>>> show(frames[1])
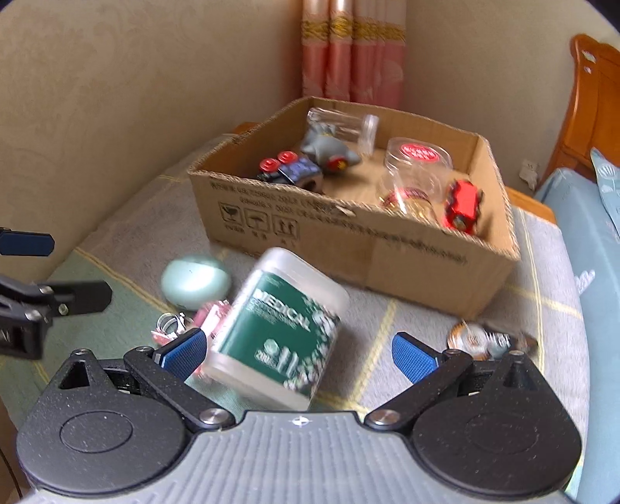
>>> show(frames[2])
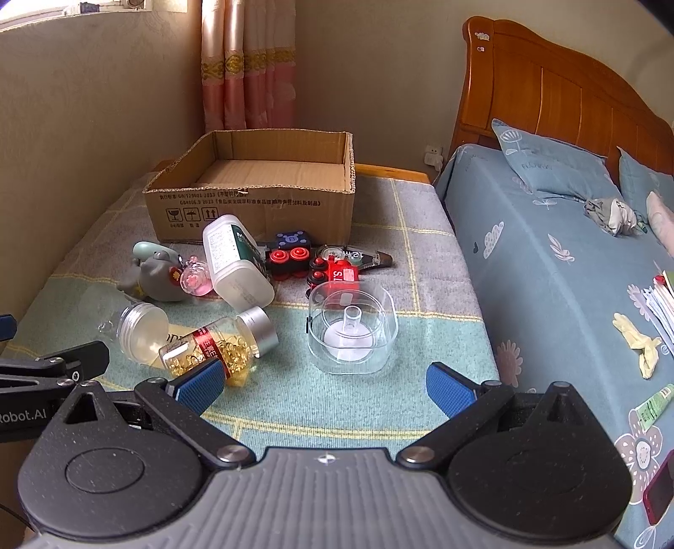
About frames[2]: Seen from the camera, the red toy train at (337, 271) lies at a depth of 312 mm.
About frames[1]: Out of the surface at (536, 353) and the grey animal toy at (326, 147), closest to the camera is the surface at (536, 353).
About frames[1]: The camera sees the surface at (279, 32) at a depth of 479 mm.
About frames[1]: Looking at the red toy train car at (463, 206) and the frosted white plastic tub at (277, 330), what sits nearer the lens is the frosted white plastic tub.
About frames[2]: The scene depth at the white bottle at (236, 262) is 258 mm.
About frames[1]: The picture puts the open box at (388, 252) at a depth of 189 mm.
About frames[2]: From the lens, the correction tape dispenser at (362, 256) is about 358 mm away.
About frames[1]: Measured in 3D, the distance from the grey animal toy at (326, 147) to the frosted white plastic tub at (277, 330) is 204 mm.
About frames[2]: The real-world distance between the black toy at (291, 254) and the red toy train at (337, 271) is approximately 54 mm.
